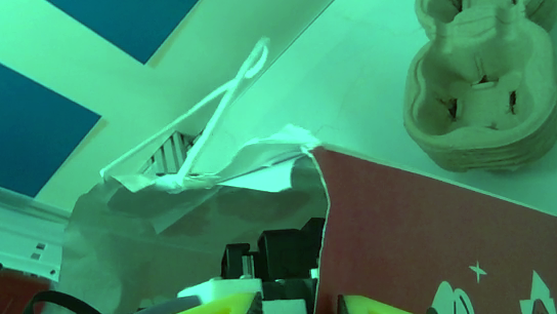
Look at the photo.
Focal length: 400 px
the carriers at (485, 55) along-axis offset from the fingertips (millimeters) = 258
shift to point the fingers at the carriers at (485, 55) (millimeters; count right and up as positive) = [149, 9]
